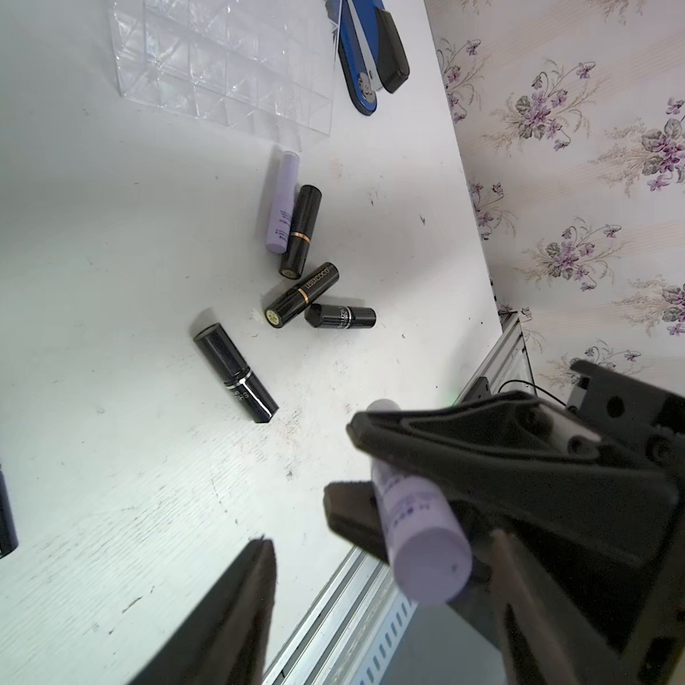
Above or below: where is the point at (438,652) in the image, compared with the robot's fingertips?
below
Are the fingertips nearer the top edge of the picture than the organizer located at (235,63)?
no
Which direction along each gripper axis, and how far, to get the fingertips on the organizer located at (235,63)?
4.7 in to the left, 5.2 in up and 11.8 in forward
